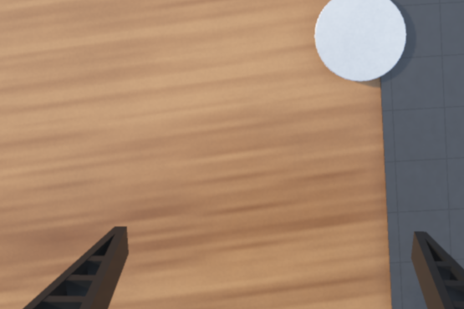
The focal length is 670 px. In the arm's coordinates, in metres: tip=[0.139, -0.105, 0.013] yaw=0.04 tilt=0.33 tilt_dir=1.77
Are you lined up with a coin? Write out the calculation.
Coin: at (360, 35)
Where the gripper would land: (280, 208)
Offset right in the picture ≈ 0.022 m
Offset up in the picture ≈ 0.051 m
Picture right, in the arm's axes = (cos(yaw), sin(yaw)) = (cos(0.04), sin(0.04)) = (0.999, 0.040)
Picture up, in the arm's axes = (-sin(yaw), cos(yaw)) = (-0.040, 0.999)
Move = offset right · picture right + offset up · picture up = 0.022 · (0.999, 0.040) + 0.051 · (-0.040, 0.999) = (0.020, 0.052) m
Goal = tip + move = (0.139, -0.105) + (0.020, 0.052) = (0.159, -0.053) m
Length of the move = √(0.020² + 0.052²) = 0.056 m
Lined up (within 0.02 m)? 0.056 ≥ 0.02, so no
